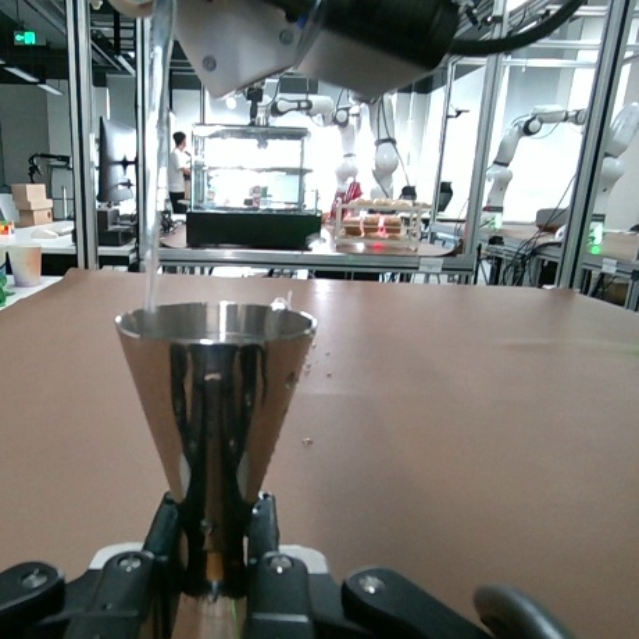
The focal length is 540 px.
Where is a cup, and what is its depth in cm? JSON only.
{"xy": [22, 253], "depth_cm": 116.3}
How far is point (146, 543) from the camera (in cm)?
14.0
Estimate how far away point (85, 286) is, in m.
1.123
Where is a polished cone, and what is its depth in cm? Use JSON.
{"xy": [214, 367], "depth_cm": 11.0}
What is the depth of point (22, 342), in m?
0.735
